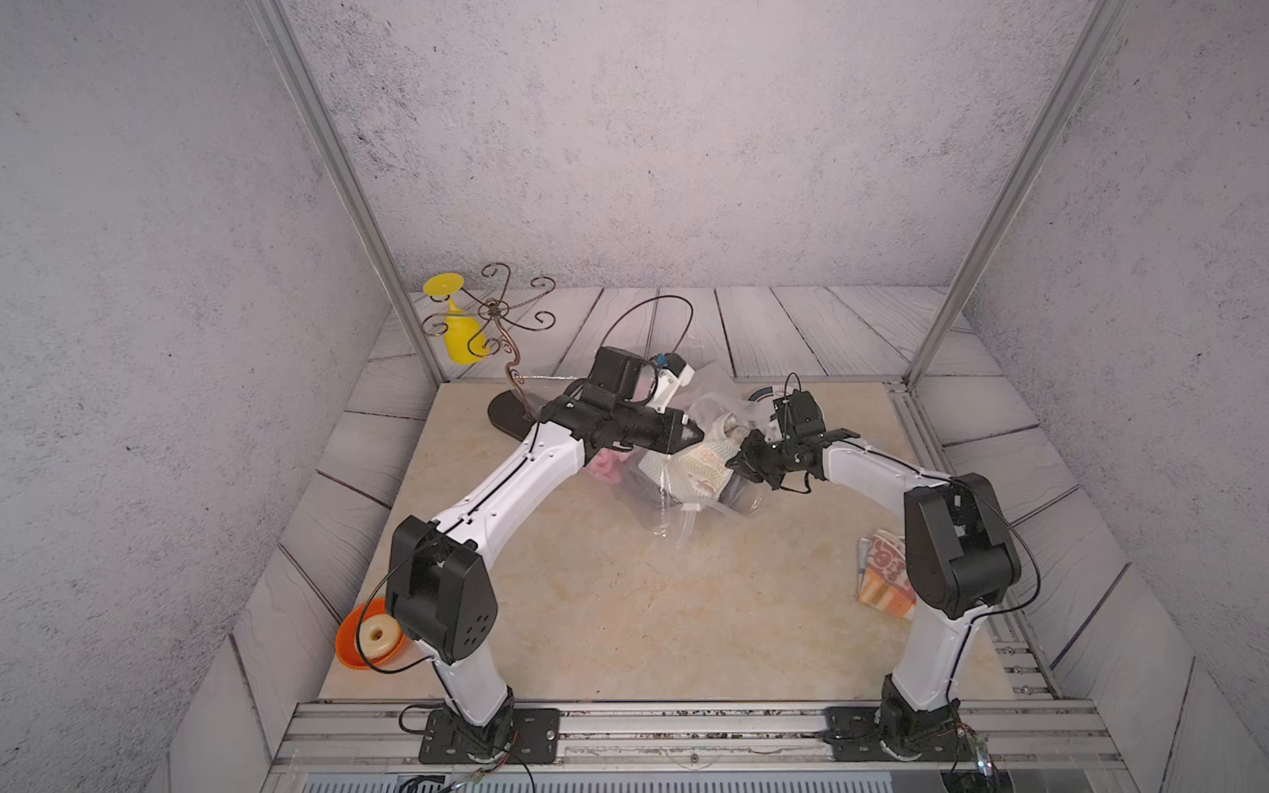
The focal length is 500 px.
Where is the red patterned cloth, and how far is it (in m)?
(883, 583), 0.872 m
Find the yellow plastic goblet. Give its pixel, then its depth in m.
(466, 340), 0.850 m
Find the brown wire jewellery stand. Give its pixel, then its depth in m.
(489, 339), 0.857 m
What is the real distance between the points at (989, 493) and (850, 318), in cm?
69.7
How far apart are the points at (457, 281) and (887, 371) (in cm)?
103.0
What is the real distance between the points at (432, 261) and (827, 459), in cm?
85.8
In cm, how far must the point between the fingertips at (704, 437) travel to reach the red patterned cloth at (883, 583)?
41.9
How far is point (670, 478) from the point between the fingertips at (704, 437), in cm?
9.6
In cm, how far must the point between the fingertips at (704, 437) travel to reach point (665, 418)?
10.3
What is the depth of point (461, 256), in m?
1.021
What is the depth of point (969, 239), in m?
0.992
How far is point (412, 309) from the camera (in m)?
1.097
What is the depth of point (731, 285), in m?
1.084
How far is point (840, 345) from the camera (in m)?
1.208
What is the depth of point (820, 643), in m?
0.839
